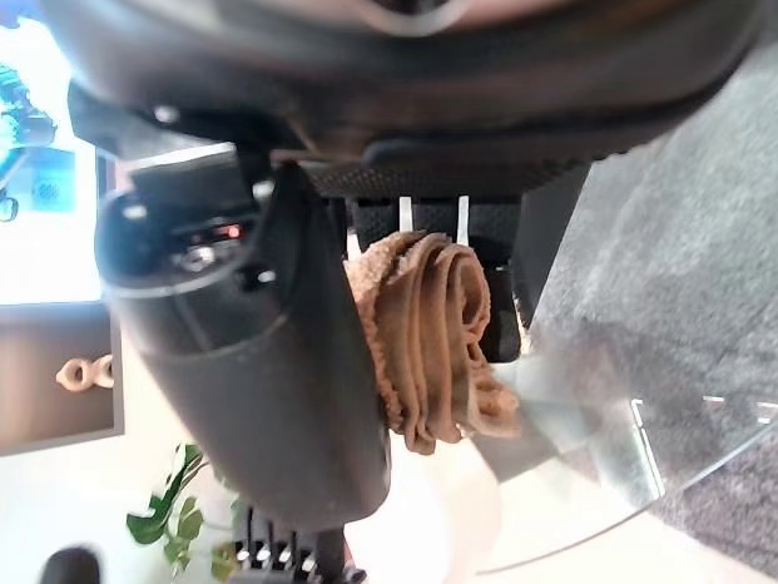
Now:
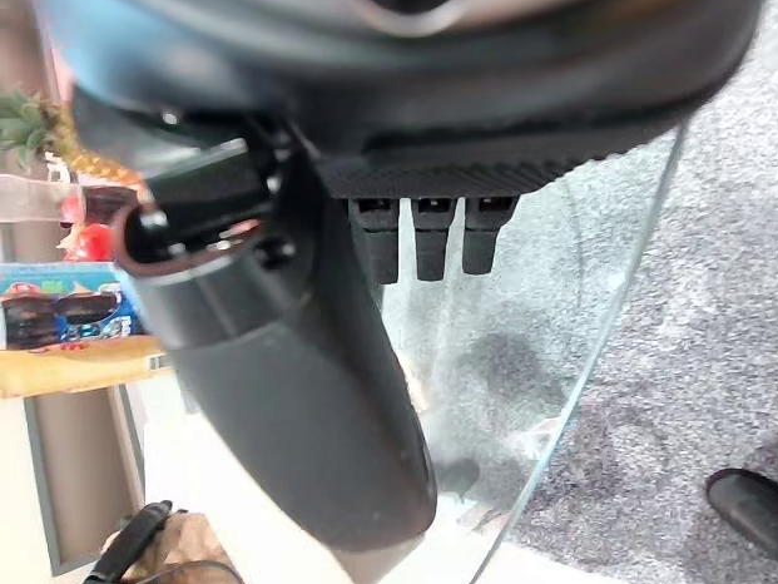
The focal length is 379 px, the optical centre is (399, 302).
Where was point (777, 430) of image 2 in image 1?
out of view
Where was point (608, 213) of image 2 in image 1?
out of view
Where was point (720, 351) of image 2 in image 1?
out of view
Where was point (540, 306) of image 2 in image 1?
[734, 262]
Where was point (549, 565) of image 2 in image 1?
[661, 525]
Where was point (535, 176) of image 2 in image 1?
on the gripper
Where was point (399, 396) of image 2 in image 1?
on the gripper
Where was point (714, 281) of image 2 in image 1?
out of view
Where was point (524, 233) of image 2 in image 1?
[736, 172]
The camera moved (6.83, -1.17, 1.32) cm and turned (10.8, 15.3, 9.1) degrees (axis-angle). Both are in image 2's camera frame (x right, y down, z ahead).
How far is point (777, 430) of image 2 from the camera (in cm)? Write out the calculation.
In image 1: out of view, so can't triangulate
Depth ≈ 41.1 cm
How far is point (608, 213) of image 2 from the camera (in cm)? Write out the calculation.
In image 1: out of view, so can't triangulate
Depth ≈ 51.4 cm
